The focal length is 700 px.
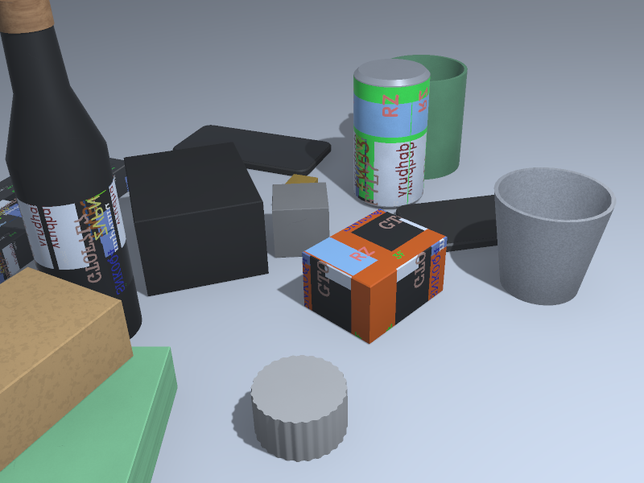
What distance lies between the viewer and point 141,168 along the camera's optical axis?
1.876 ft

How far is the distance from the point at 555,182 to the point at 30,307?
0.377 meters

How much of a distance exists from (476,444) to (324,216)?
224 millimetres

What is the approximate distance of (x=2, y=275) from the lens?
55.1 cm

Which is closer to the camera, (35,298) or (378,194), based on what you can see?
(35,298)

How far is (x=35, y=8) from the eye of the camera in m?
0.376

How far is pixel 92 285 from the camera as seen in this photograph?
451mm

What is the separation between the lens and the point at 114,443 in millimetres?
362

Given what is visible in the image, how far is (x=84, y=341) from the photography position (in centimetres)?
37.9

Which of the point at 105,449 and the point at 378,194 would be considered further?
the point at 378,194

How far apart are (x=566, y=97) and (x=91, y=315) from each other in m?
0.690

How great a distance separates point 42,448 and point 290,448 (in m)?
0.131

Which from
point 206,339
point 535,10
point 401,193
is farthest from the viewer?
point 535,10

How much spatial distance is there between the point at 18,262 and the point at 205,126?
298mm

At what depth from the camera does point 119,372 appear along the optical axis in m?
0.408

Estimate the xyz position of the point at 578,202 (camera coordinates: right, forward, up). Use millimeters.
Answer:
(193, 523, 29)

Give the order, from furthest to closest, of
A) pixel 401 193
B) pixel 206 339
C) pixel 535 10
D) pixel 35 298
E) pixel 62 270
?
pixel 535 10, pixel 401 193, pixel 206 339, pixel 62 270, pixel 35 298

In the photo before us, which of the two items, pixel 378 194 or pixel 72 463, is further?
pixel 378 194

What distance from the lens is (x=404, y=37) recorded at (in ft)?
3.667

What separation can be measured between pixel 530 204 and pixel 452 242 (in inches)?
2.75

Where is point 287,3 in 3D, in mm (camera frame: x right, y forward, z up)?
(-66, 1334, 456)

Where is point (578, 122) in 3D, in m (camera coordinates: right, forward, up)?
(0.295, 0.802, 0.137)

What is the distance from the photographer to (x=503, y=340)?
1.571 feet
